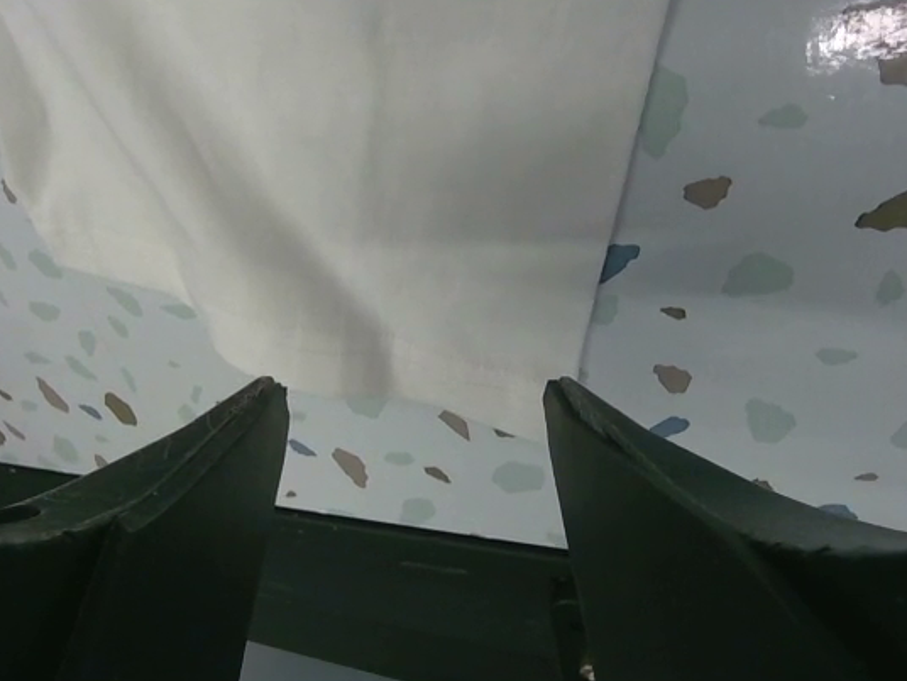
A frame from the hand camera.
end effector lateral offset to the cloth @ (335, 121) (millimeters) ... 20 left
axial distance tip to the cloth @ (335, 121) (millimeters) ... 64
